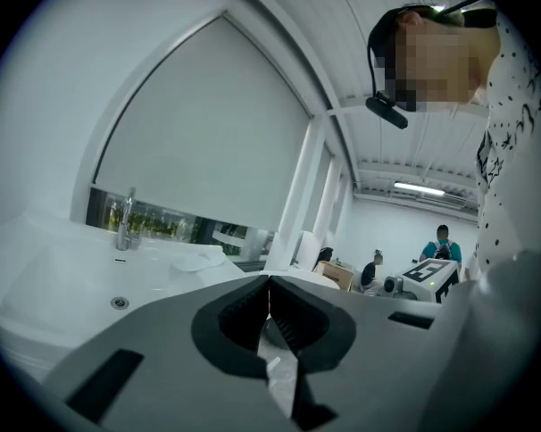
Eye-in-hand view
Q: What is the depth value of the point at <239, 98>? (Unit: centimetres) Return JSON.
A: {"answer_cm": 75.9}
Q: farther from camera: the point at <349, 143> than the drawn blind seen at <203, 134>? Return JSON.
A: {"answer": true}
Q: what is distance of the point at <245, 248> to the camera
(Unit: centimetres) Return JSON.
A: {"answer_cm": 168.4}
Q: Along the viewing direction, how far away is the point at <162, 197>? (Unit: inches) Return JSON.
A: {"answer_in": 24.0}
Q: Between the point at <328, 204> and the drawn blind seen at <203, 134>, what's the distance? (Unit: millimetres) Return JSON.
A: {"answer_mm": 2086}
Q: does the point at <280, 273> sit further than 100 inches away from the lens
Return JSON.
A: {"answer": false}
